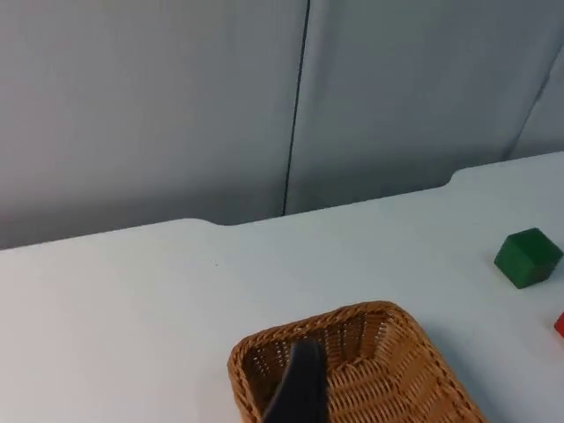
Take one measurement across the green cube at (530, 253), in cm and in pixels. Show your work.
Actual size ≈ 6.8 cm
Opposite edges: (508, 278), (546, 237)
Size in pixels = √((546 - 508)² + (278 - 237)²) = 56 px
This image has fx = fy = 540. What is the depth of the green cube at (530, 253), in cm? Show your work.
Distance from the camera = focal length · actual size / size in pixels = 540 · 6.8 / 56 = 65.6 cm
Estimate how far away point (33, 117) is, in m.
0.61
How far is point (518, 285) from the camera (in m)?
0.69
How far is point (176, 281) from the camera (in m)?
0.65
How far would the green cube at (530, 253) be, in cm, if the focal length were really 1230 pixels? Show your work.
Distance from the camera = focal length · actual size / size in pixels = 1230 · 6.8 / 56 = 149.4 cm
